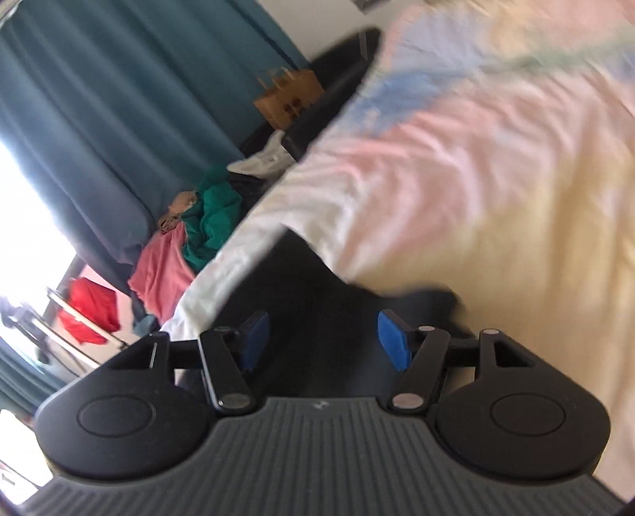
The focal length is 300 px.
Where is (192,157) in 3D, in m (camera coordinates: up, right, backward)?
(0.445, -0.640, -1.297)

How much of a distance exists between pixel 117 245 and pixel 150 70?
86.9cm

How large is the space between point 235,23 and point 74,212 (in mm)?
1294

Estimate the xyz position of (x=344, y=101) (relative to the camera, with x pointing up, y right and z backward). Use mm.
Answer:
(464, 63, -852)

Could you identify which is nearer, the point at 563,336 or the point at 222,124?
the point at 563,336

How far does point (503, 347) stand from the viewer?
78 mm

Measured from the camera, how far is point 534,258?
17.1cm

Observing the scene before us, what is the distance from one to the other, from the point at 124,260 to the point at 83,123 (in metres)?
0.71

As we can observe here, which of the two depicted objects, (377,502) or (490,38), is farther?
(490,38)

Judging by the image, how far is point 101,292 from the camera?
922 mm

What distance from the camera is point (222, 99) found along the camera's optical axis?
1.32 meters

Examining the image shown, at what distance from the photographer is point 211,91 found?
1279 mm

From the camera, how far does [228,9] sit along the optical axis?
119.2cm

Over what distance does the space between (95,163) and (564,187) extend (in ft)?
5.07

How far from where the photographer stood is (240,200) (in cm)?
96.0

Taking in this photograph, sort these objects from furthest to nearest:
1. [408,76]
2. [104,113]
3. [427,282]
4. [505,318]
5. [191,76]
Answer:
[191,76], [104,113], [408,76], [427,282], [505,318]

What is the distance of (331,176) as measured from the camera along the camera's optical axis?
431 millimetres
